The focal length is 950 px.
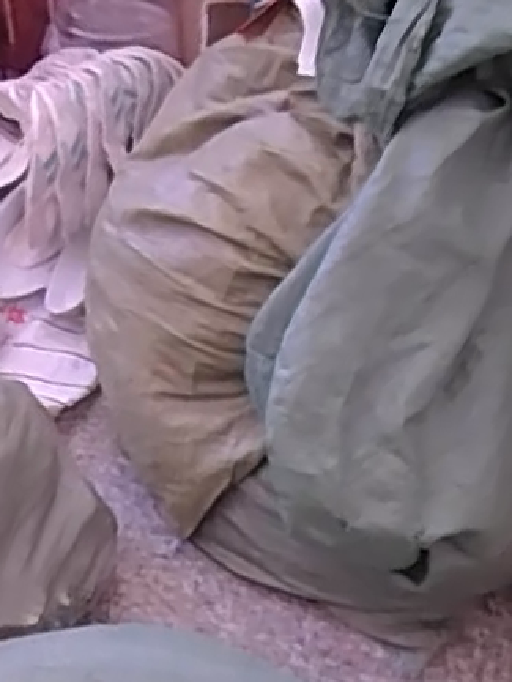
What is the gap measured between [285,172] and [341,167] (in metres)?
0.063

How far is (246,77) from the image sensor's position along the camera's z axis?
4.004 ft

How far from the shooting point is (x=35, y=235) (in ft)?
5.003

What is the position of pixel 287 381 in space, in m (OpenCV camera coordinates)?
(0.032, 0.042, 0.975)

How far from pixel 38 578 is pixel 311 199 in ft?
1.677

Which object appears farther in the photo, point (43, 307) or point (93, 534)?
point (43, 307)

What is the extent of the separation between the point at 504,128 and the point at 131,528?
0.687 metres

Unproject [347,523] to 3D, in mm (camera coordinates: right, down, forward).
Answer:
(93, 187, 966)

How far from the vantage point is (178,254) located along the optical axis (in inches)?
44.88

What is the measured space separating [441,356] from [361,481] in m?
0.152

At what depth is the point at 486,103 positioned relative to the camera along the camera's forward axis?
972 mm

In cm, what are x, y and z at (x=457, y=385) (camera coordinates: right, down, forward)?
(21.1, 4.6, 98.6)

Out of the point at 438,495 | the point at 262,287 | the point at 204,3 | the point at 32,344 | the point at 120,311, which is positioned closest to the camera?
the point at 438,495

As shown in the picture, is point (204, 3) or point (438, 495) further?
point (204, 3)

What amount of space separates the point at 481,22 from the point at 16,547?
0.720m

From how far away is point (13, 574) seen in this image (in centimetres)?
99.9

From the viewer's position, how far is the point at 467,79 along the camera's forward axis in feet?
3.202

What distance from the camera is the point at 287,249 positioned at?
1.077 metres

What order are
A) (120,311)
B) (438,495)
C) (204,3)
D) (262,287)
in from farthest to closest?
(204,3)
(120,311)
(262,287)
(438,495)

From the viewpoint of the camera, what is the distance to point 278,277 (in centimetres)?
109.2

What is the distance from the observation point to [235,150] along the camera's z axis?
1.152 metres

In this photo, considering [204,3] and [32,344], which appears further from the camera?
[204,3]

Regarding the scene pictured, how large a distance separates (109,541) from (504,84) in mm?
695
